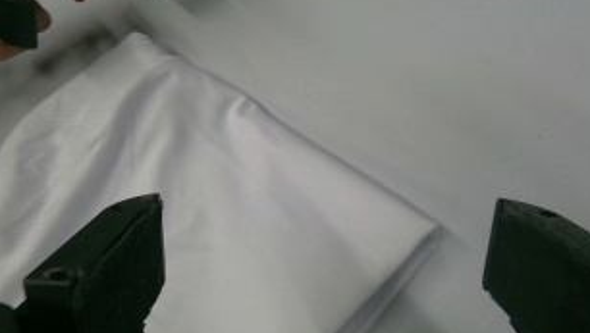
How far does the spot at pixel (14, 283) sit from the spot at pixel (409, 183) in cm? Tell me briefly.
Roughly 19.2cm in a straight line.
distance from camera to the spot at pixel (228, 281) in cm? Tell me briefly.
16.7cm.
Is the spot at pixel (141, 160) farther from the camera than the spot at pixel (330, 276), or is it the other way around? Tell me briefly.
The spot at pixel (141, 160) is deeper.
How far does the camera sit from the spot at pixel (371, 262) in cm? Tell me briefly.
15.4cm.
